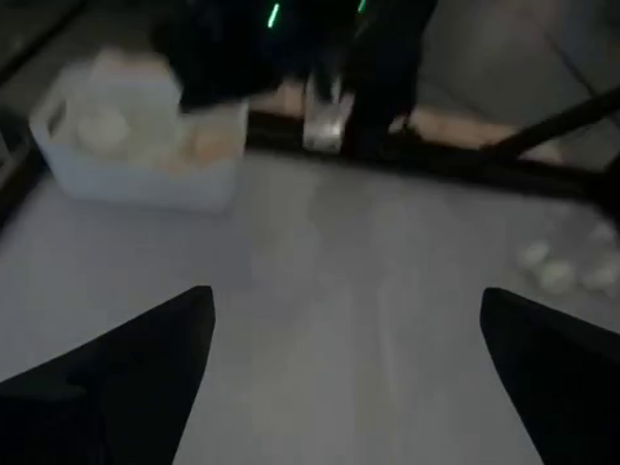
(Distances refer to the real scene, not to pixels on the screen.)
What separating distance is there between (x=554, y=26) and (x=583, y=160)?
2.93 m

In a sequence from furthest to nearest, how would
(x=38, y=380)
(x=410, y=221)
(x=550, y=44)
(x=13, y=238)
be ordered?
1. (x=550, y=44)
2. (x=410, y=221)
3. (x=13, y=238)
4. (x=38, y=380)

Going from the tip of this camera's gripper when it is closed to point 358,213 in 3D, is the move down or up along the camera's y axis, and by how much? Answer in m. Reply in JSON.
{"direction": "up", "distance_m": 0.043}

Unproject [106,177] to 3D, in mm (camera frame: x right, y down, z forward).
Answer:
(-203, -55, 420)

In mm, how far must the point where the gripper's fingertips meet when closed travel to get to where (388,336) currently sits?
312

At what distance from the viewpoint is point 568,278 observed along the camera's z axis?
18.61 inches

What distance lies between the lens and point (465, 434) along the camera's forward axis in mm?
351

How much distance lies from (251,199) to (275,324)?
0.17 meters

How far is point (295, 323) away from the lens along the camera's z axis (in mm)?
398

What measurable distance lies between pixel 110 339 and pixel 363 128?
1.637ft

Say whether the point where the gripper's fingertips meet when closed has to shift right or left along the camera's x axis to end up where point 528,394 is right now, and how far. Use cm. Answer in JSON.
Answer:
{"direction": "right", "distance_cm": 3.4}

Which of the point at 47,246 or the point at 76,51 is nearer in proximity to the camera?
the point at 47,246

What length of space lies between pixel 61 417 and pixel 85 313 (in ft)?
1.19

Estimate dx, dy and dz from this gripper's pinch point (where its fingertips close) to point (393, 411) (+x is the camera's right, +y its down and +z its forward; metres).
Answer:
(0.060, 0.133, 0.246)

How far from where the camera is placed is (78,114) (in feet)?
1.49

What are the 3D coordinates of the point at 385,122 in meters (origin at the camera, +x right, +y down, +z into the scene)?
(0.094, -0.137, 0.519)

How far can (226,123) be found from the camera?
1.616ft

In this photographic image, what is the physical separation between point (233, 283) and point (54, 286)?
0.525 feet

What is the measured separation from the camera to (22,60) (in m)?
2.06

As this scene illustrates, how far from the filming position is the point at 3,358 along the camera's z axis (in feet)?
1.09

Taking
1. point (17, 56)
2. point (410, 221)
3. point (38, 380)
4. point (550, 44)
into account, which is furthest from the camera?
point (550, 44)

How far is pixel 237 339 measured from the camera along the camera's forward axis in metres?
0.38

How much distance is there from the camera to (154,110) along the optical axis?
0.50 metres

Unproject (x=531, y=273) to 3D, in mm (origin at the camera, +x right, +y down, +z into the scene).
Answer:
(261, 48, 486)

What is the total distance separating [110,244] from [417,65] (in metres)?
0.38

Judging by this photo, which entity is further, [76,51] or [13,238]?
[76,51]

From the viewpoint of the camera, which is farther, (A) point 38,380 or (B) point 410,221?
(B) point 410,221
